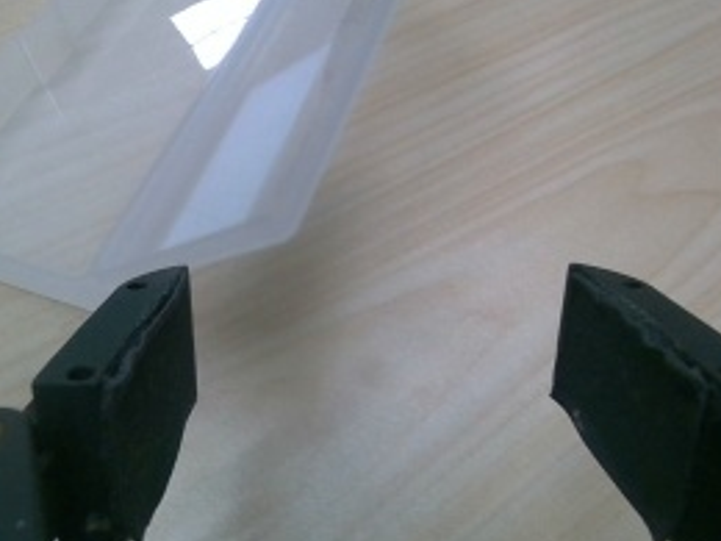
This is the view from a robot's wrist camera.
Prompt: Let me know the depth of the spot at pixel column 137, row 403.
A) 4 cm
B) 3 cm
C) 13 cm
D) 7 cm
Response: D) 7 cm

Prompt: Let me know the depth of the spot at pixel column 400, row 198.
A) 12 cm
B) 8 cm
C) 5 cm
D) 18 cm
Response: D) 18 cm

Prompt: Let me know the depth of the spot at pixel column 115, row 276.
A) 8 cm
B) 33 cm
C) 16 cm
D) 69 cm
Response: C) 16 cm

